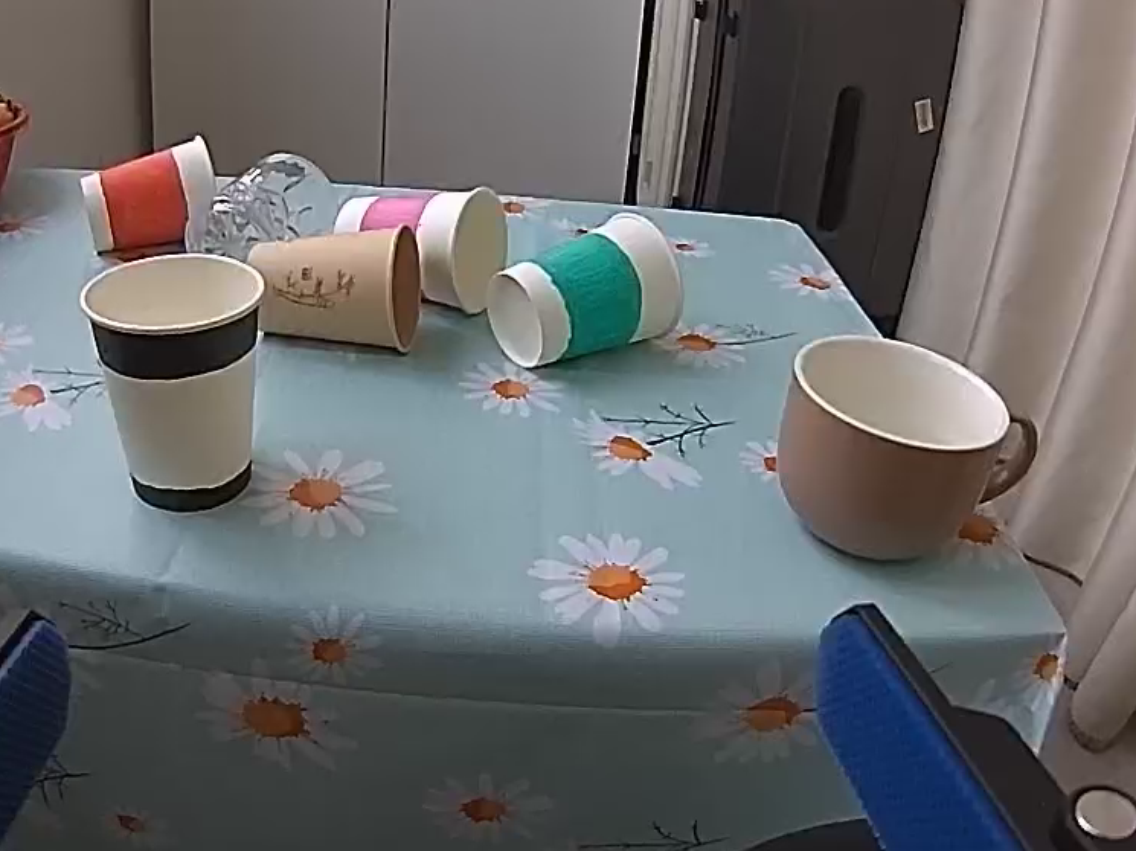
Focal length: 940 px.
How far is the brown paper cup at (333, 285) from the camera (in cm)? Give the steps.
Physical size ≈ 6.1 cm
Opposite edges: (331, 232), (336, 345)
Apparent size = √((336 − 331)² + (345 − 232)²) = 113 px
Distance from the camera = focal length × physical size / apparent size = 940 × 6.1 / 113 = 50.7 cm
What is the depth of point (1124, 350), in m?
0.85
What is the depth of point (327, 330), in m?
0.51
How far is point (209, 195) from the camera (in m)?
0.63
